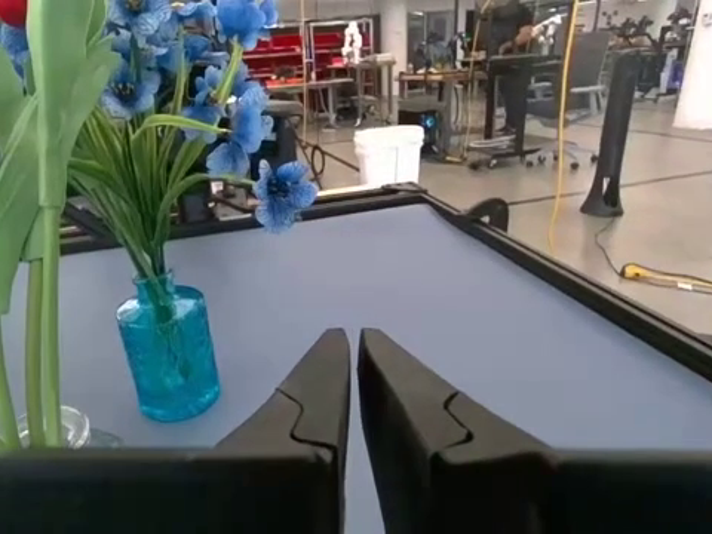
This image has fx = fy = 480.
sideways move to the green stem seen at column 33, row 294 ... 10.4 centimetres left
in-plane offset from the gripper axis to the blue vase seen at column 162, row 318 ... 11.1 centimetres left, 9.2 centimetres down
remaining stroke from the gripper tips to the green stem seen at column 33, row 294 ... 5.3 centimetres
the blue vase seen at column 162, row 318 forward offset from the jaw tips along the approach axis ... 20.2 centimetres
